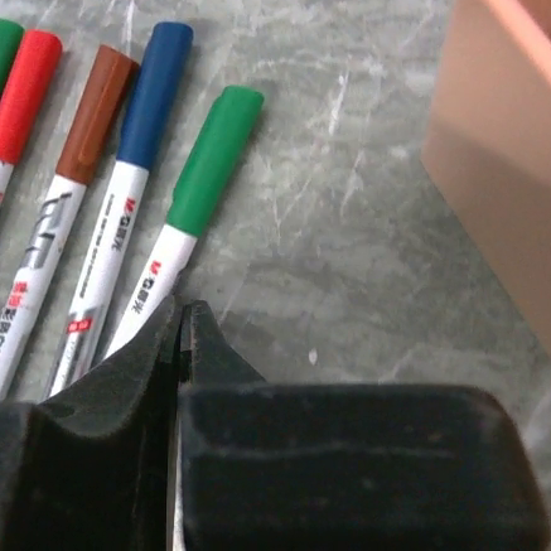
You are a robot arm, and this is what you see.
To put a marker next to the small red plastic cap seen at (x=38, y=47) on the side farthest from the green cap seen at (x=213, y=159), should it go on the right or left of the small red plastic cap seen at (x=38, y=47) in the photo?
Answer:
left
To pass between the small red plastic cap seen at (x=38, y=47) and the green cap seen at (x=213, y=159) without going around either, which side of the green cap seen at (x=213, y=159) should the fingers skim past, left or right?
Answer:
left
